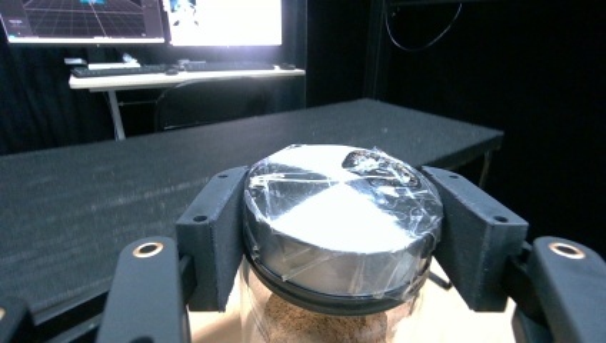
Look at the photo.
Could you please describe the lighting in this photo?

The background is mostly dark, while the screens and the shiny top of the object in front look bright.

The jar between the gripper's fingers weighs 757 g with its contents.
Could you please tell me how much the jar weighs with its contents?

757 g

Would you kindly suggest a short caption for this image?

A robot gripper holds a jar with a shiny, plastic-wrapped top near a dark table, with two screens behind.

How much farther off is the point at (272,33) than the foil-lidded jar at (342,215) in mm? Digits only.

1914

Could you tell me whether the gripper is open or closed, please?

Closed around an object

